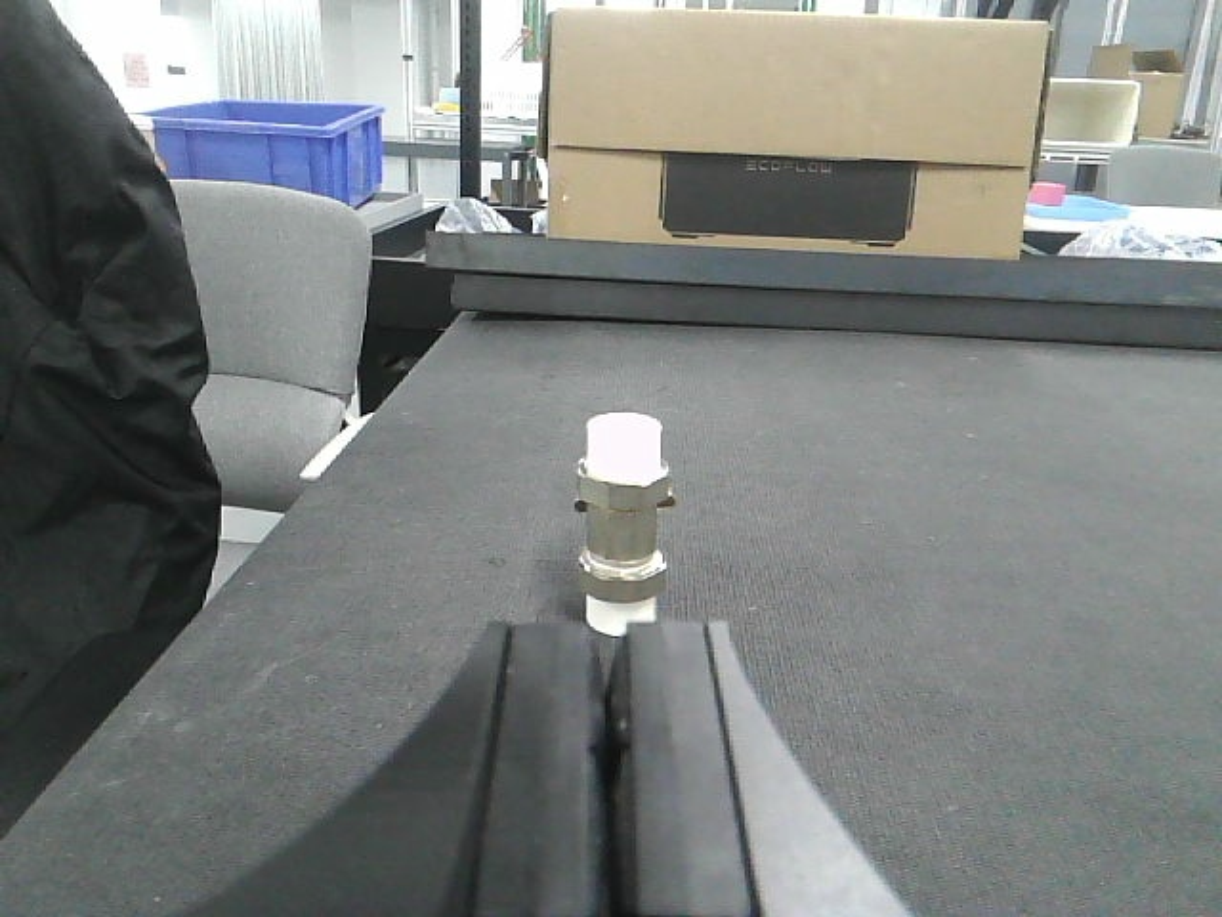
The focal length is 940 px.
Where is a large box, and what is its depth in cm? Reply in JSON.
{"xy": [816, 132], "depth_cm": 91.8}
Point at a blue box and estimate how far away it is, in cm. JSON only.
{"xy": [319, 148], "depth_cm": 150.7}
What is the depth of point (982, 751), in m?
0.350
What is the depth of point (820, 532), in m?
0.518
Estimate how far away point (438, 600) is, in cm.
44.0
